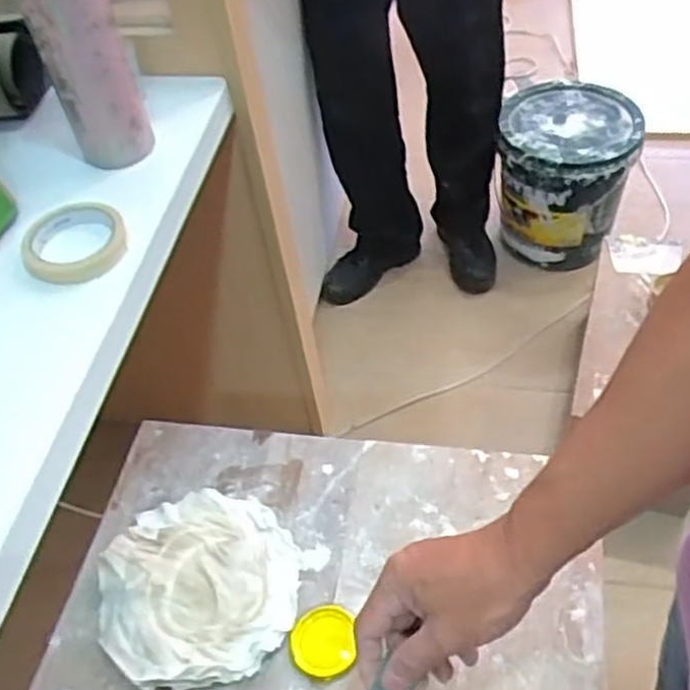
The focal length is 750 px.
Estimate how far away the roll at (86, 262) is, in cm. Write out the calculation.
Opposite edges: (20, 246), (127, 246)
True size ≈ 10.2 cm
Apparent size = 127 - 20 = 107 px
Depth = focal length × true size / apparent size = 750 × 10.2 / 107 = 71.5 cm
